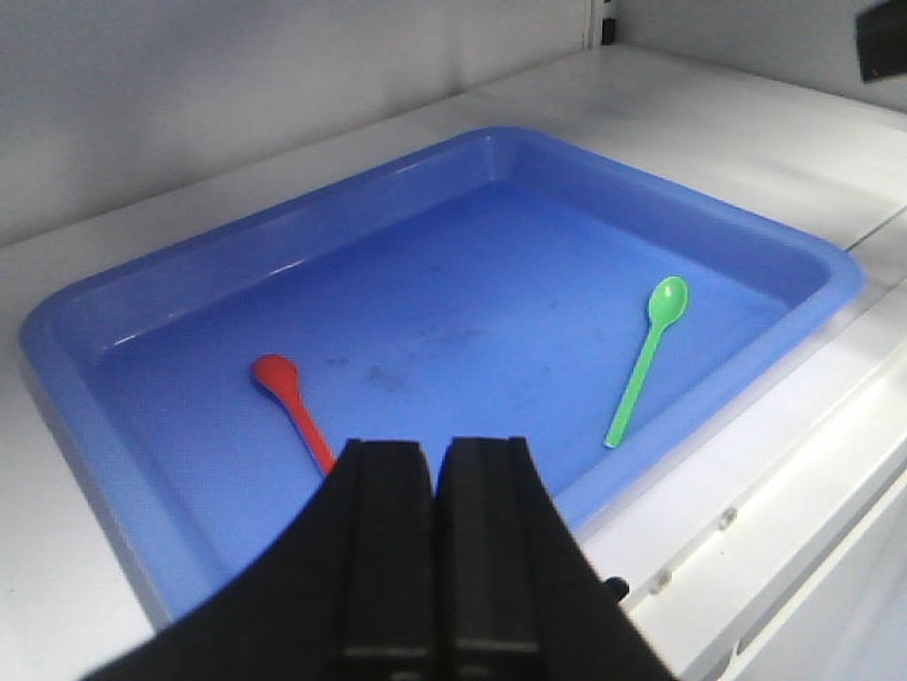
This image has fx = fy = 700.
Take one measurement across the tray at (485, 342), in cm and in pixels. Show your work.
Physical size ≈ 34.5 cm
Opposite edges: (87, 495), (788, 227)
Apparent size = √((788 - 87)² + (495 - 227)²) = 750 px
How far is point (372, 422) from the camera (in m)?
0.303
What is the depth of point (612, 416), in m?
0.299
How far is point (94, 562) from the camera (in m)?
0.256
